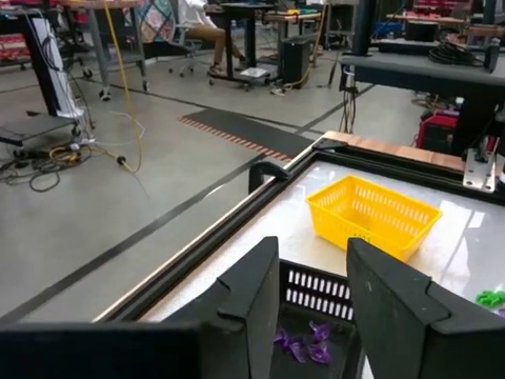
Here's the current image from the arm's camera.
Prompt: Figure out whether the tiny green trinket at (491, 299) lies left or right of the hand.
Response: Right, that's it.

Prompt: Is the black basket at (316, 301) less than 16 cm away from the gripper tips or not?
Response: No.

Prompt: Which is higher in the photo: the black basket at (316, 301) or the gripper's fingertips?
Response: The gripper's fingertips are higher in the photo.

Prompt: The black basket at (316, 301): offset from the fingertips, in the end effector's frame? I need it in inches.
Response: Shift 1.0 in to the right, 7.0 in down and 8.1 in forward.

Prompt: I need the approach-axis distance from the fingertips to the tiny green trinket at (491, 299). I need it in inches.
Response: Close to 8.7 in.

